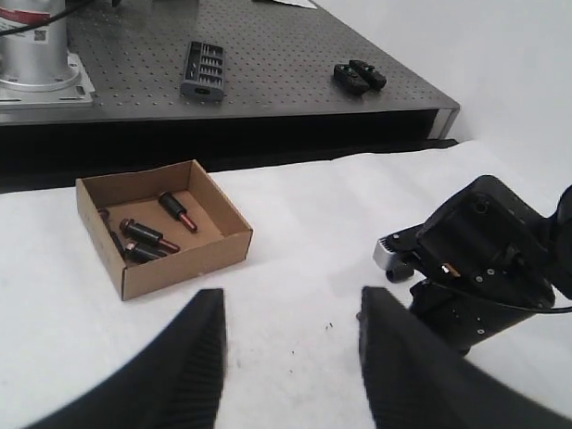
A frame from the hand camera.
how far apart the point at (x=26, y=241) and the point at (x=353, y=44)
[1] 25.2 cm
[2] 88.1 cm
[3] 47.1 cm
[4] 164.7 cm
2
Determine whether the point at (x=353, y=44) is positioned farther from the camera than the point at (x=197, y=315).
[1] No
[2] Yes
2
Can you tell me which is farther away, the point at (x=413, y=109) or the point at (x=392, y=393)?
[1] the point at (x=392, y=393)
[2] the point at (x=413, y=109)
2
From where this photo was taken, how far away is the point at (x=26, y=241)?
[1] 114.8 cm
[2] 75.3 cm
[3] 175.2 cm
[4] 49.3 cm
4
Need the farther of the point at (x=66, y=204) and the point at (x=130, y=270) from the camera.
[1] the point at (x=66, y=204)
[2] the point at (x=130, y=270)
1
